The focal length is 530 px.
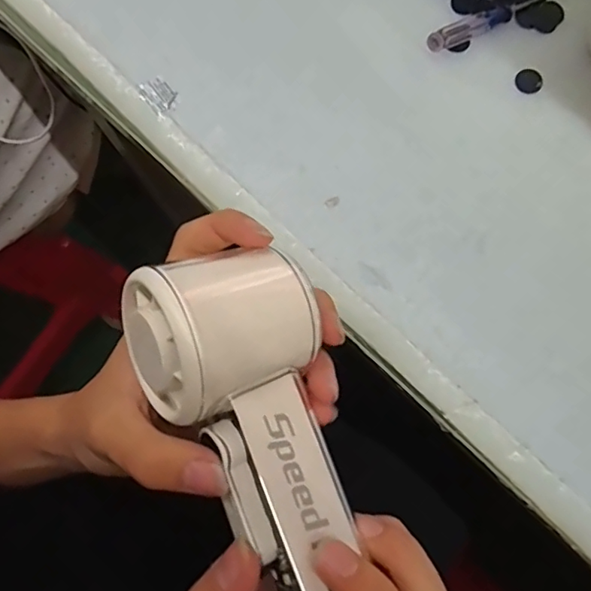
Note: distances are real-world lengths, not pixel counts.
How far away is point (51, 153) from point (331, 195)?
1.340ft

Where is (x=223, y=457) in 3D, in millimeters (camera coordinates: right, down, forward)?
(-25, 55, 180)

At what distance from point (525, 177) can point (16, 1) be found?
1.041ft

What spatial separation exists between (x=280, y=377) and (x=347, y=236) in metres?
0.12

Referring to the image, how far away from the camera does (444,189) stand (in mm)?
294

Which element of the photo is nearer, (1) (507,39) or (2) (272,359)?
(2) (272,359)

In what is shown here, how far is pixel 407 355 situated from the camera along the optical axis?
0.895 feet

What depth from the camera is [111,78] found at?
305 millimetres

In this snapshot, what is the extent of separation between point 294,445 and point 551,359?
0.516 ft

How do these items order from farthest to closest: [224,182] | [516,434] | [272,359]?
[224,182] > [516,434] > [272,359]

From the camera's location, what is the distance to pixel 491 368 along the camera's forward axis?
272 mm

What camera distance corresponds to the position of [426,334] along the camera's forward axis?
27.5 centimetres

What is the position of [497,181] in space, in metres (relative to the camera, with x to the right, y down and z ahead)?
(0.112, -0.063, 0.295)

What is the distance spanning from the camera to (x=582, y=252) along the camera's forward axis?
28.4 cm

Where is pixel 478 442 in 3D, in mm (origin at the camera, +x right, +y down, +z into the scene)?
(92, 74, 268)

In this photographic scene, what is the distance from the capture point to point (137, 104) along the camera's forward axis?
30.1 centimetres

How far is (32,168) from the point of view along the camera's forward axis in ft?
1.83

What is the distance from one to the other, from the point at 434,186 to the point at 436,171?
0.033 feet

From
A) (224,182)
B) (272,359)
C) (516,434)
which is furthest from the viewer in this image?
(224,182)

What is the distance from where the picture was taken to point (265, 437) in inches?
7.28

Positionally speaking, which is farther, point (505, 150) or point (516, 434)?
point (505, 150)

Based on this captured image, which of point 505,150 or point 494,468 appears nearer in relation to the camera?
point 494,468
